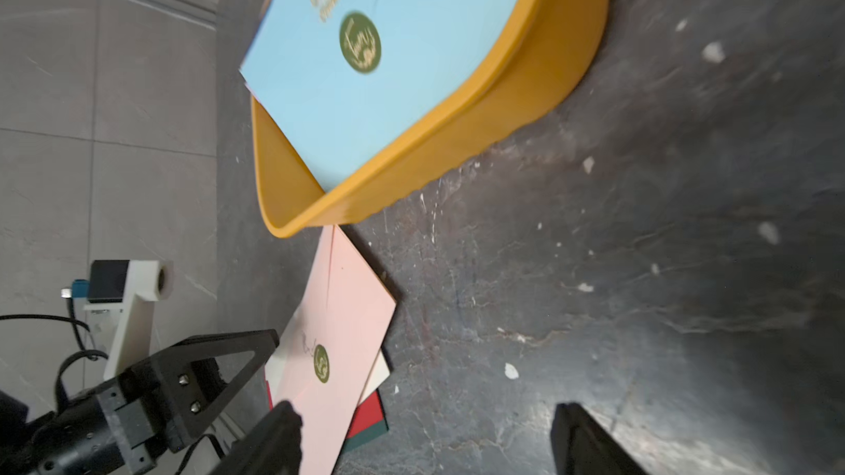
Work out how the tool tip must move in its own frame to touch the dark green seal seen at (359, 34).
Move 4.0 cm left, 8.6 cm up and 13.7 cm forward.
